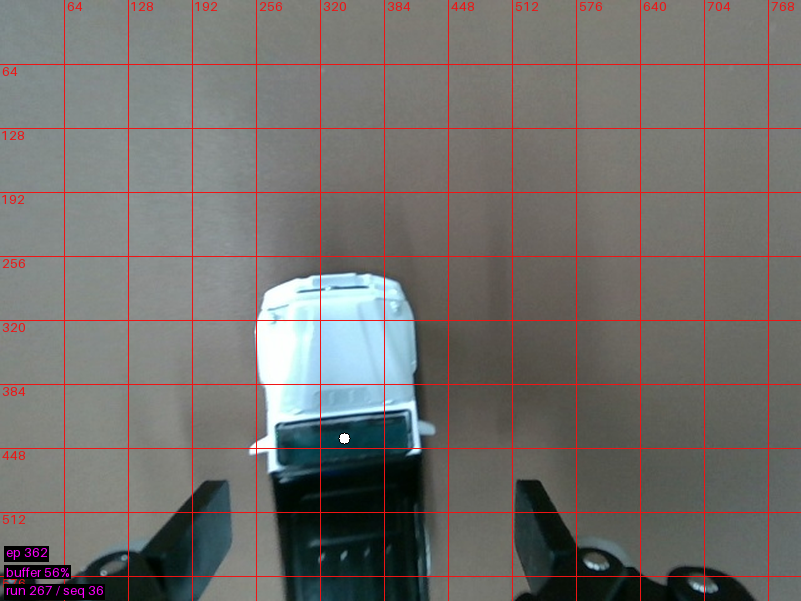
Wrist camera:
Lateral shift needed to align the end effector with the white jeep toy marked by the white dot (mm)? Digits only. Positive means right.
-7
